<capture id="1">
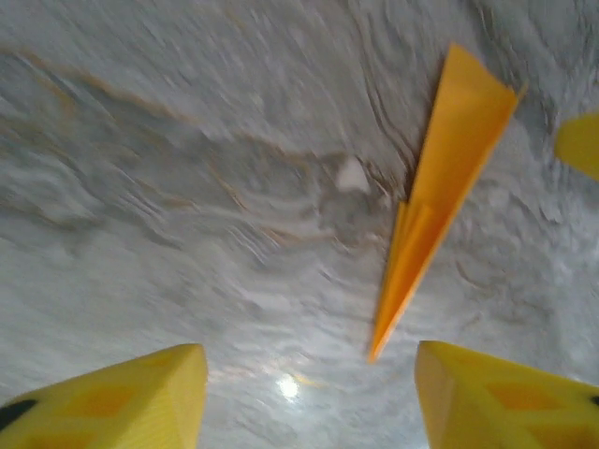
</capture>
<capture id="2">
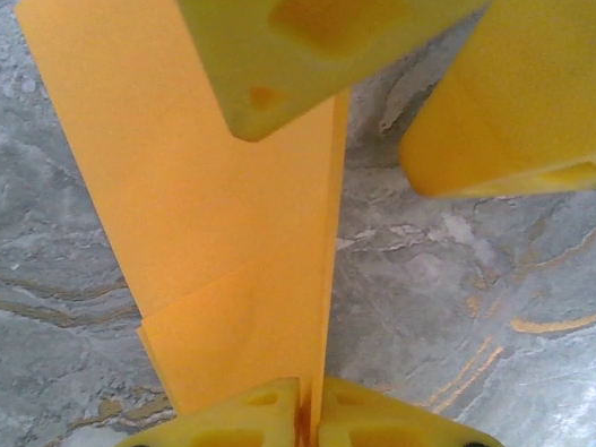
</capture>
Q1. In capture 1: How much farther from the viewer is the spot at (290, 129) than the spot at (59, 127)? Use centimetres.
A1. ~4.6 cm

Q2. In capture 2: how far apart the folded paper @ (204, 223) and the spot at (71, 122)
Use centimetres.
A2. ~4.8 cm

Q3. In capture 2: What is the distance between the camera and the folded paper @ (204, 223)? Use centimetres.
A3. ~11.4 cm

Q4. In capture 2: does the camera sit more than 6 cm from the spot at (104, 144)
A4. yes

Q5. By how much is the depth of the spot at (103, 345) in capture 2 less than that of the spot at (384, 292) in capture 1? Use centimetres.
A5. 11.0 cm

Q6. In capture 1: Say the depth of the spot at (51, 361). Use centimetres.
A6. ~13.9 cm

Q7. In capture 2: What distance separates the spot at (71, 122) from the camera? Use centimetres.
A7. ~12.3 cm

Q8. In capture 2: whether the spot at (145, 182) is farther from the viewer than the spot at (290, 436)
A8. yes

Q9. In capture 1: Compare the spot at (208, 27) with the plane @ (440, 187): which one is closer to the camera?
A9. the spot at (208, 27)

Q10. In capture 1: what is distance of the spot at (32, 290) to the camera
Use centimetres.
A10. ~13.4 cm

